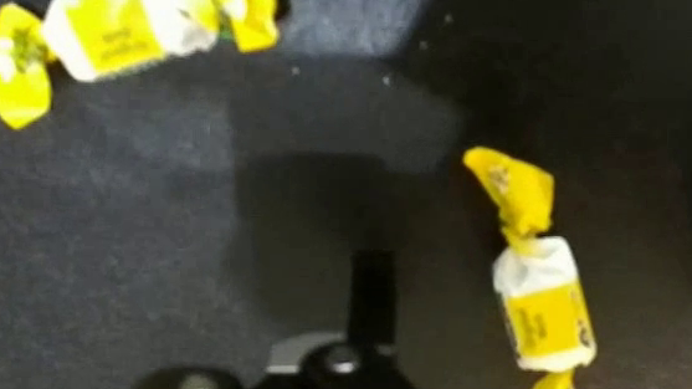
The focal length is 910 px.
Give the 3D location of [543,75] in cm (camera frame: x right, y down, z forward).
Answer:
(3.4, -2.1, 15.7)

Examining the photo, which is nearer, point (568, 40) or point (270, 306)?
point (568, 40)

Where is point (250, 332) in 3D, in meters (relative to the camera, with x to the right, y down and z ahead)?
(-0.019, 0.027, 0.181)

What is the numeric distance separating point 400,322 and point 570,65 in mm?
59

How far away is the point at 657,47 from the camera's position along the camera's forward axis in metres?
0.154

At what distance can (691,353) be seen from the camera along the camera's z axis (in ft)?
0.571

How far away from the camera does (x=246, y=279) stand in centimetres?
17.7

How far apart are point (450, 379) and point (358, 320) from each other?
52 mm

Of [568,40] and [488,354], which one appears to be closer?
[568,40]

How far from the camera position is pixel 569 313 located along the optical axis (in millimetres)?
158

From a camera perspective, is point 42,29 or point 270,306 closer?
point 42,29

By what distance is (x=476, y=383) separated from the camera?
18.1 centimetres

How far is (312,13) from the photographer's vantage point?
157mm

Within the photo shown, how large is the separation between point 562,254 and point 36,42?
0.095m

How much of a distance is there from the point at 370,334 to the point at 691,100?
7.2cm

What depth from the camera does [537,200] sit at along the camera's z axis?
15.5 cm

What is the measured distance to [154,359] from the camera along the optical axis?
0.608ft

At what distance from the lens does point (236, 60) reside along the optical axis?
162 mm

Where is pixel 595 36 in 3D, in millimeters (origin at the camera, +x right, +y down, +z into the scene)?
(43, -27, 154)

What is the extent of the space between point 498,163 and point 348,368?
0.053 m

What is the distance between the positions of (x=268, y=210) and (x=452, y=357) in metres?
0.047
